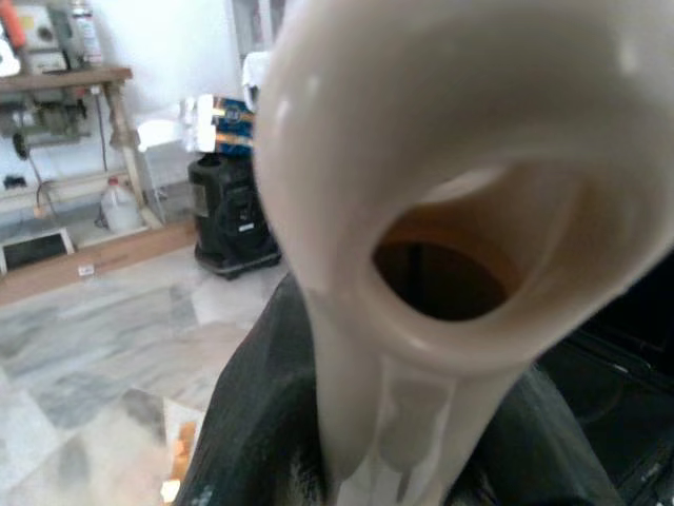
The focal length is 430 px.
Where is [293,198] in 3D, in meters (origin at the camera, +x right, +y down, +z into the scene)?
(-0.007, -0.008, 0.064)

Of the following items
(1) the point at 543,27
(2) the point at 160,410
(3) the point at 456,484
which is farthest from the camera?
(2) the point at 160,410

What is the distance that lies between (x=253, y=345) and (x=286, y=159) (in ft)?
0.097

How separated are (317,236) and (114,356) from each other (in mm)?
1268

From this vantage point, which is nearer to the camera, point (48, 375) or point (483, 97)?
point (483, 97)

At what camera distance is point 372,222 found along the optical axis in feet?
0.206

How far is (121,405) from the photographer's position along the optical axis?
1000 mm

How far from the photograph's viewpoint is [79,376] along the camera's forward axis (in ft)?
3.560

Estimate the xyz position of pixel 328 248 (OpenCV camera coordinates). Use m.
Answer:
(-0.001, -0.001, 0.062)

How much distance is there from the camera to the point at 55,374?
109.0cm

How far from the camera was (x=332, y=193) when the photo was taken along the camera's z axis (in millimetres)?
61

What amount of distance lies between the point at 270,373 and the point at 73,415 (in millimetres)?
1147

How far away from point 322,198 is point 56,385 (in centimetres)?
126.0

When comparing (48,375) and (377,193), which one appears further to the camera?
(48,375)

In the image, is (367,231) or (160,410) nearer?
(367,231)

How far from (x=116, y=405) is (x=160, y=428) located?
0.143 metres

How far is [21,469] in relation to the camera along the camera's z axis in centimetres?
86.9

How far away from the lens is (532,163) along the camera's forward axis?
6.3cm

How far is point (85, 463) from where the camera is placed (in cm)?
87.6

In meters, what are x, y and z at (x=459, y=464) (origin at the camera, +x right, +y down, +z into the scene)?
(0.018, 0.031, 0.063)

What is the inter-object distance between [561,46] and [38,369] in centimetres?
136.5

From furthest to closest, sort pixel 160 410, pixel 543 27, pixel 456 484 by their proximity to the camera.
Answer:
pixel 160 410
pixel 456 484
pixel 543 27

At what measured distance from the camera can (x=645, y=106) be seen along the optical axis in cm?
5.7
